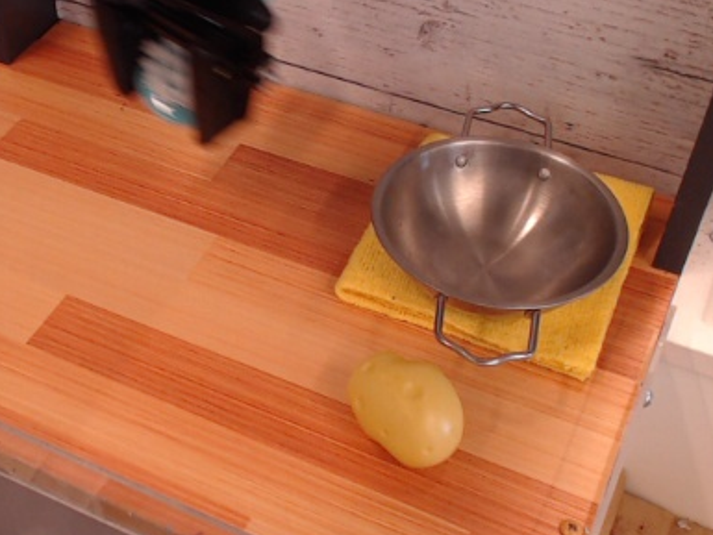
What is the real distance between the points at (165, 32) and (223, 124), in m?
0.04
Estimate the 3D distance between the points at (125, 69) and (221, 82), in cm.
6.3
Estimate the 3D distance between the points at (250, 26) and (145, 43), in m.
0.08
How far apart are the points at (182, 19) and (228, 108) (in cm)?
4.2
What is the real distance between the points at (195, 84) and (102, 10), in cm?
5.4
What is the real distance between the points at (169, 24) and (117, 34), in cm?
2.9
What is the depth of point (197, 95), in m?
0.44
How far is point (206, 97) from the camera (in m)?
0.44
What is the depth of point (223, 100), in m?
0.46
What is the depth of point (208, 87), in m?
0.43
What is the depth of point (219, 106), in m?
0.44
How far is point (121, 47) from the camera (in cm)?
46.9
